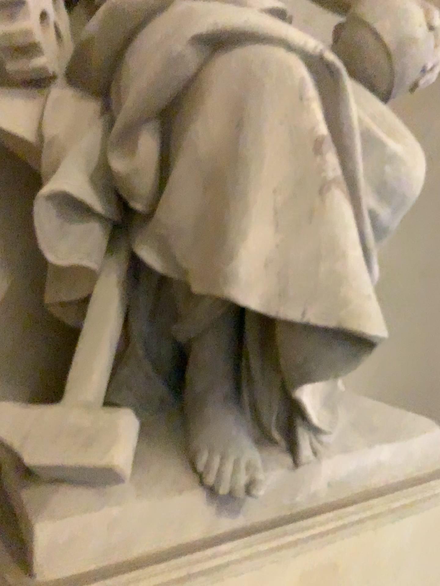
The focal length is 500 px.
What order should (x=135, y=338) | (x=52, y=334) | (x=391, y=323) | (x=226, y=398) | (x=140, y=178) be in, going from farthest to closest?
(x=391, y=323) → (x=52, y=334) → (x=135, y=338) → (x=226, y=398) → (x=140, y=178)

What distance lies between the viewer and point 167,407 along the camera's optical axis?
153 centimetres

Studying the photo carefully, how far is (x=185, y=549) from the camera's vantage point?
119 centimetres

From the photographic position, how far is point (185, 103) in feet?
3.72

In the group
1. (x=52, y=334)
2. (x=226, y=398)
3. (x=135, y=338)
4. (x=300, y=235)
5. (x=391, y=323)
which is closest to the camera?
(x=300, y=235)

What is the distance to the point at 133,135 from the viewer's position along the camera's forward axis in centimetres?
122

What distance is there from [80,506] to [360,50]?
1517 millimetres

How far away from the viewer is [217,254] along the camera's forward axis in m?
1.00

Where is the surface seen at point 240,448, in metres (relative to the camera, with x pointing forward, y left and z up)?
(1.28, -0.05, -0.41)

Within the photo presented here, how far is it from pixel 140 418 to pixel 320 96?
1.00 m

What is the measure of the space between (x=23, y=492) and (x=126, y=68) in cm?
112

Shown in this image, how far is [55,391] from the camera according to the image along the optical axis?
6.57ft

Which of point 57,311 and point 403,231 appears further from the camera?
point 403,231

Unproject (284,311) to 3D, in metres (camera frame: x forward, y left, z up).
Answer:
(0.94, -0.12, -0.04)

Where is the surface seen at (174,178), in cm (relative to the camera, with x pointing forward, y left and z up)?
(115, 11, 26)

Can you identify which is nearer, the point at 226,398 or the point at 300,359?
the point at 300,359

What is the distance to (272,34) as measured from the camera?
1.04 meters

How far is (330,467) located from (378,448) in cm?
22

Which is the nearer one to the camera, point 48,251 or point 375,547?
point 48,251

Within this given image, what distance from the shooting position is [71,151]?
1.46m

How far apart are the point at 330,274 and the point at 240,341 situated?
490mm

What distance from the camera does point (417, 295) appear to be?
2584mm

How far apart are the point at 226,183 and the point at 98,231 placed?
525 millimetres
